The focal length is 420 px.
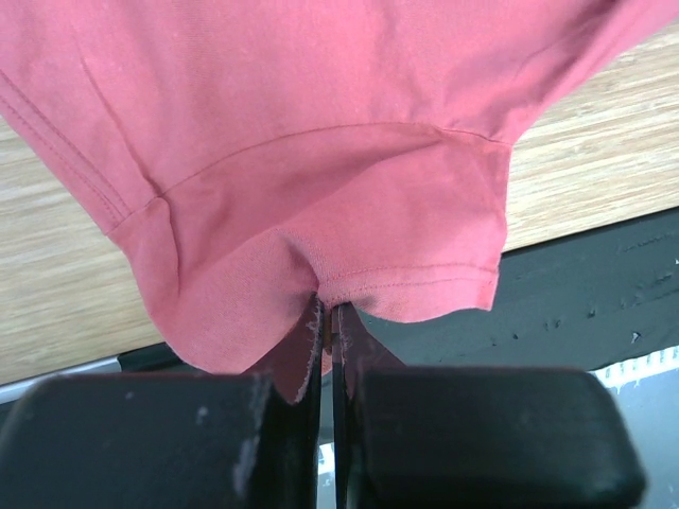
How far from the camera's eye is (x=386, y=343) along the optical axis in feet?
0.877

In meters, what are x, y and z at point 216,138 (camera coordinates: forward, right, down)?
(0.209, -0.062, -0.060)

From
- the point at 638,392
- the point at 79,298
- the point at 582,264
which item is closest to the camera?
the point at 79,298

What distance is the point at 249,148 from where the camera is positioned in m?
0.213

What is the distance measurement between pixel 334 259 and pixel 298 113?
0.282 feet

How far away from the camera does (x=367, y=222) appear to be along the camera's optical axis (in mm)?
184

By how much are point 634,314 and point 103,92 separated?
0.356 metres

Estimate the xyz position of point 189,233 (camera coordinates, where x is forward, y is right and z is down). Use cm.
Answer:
(21.5, -7.8, -1.2)

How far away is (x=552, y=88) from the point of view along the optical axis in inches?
8.72

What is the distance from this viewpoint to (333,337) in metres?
0.108

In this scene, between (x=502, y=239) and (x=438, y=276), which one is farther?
(x=502, y=239)

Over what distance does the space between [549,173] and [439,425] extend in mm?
257

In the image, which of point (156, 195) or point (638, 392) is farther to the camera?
point (638, 392)

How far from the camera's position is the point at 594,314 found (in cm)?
28.7

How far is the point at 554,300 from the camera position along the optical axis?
10.95 inches

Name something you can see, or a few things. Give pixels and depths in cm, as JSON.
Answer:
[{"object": "pink t-shirt", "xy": [319, 159], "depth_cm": 21.4}]

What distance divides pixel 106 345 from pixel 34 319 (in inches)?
1.56

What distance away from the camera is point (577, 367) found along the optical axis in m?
0.299
